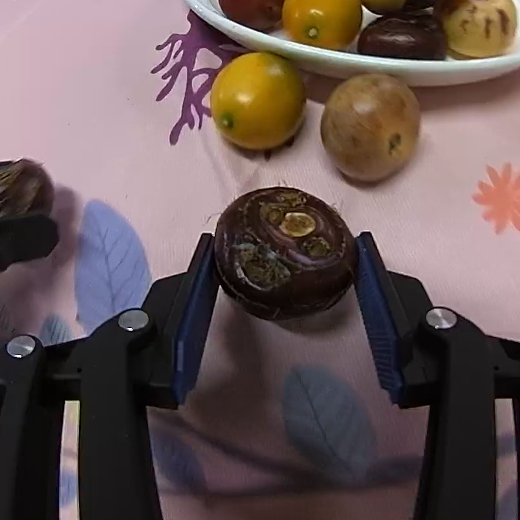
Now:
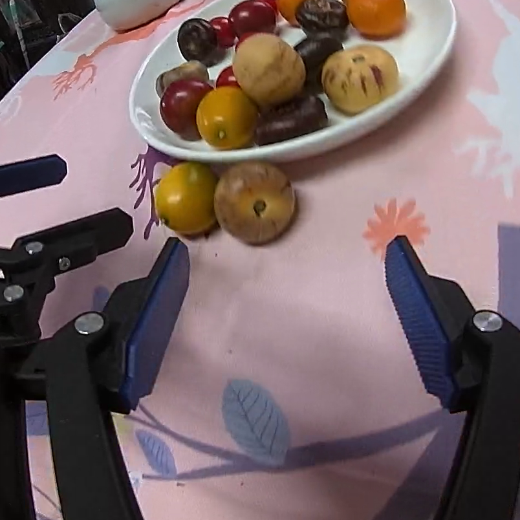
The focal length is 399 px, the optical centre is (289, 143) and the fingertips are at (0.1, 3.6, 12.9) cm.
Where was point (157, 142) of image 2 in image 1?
[221, 19]
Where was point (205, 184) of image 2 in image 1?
[288, 87]
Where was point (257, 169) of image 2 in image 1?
[395, 92]
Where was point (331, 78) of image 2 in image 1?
[450, 10]
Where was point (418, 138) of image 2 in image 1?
out of view
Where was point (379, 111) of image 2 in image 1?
[500, 61]
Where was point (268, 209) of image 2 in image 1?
[401, 145]
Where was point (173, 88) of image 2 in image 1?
out of view
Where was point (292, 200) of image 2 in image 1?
[416, 138]
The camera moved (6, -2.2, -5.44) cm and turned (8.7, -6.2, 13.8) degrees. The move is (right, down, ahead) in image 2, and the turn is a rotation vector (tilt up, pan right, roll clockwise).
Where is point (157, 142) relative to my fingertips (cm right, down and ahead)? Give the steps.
Match in image 1: (221, 19)
Lens distortion: small
With the camera's turn undone = (221, 19) rotated by (-8.7, 6.2, -13.8) degrees = (247, 97)
Parallax in x = 247 − 157 = 90 px
Pixels from centre = 247 − 289 = -42 px
Depth = (focal length × move right − pixels from centre × move ahead) ÷ parallax = (399 × 6 − (-42) × (-5.44)) ÷ 90 = (2394 − 228.48) ÷ 90 = 2165.52 ÷ 90 = 24.1 cm
Right of the camera ≈ -8.3 cm
Down from the camera ≈ -0.1 cm
Offset = (right, down, depth) − fingertips = (-8.3, -0.1, 24.1) − (0.1, 3.6, 12.9) = (-8.4, -3.7, 11.2) cm
Between the fingers? no
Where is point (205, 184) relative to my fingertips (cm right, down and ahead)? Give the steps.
Match in image 1: (288, 87)
Lens distortion: small
With the camera's turn undone = (288, 87) rotated by (-8.7, 6.2, -13.8) degrees = (325, 144)
Parallax in x = 325 − 205 = 120 px
Pixels from centre = 325 − 289 = 36 px
Depth = (focal length × move right − pixels from centre × move ahead) ÷ parallax = (399 × 6 − 36 × (-5.44)) ÷ 120 = (2394 − (-195.84)) ÷ 120 = 2589.84 ÷ 120 = 21.6 cm
Right of the camera ≈ -4.7 cm
Down from the camera ≈ 2.2 cm
Offset = (right, down, depth) − fingertips = (-4.7, 2.2, 21.6) − (0.1, 3.6, 12.9) = (-4.8, -1.4, 8.7) cm
Between the fingers? no
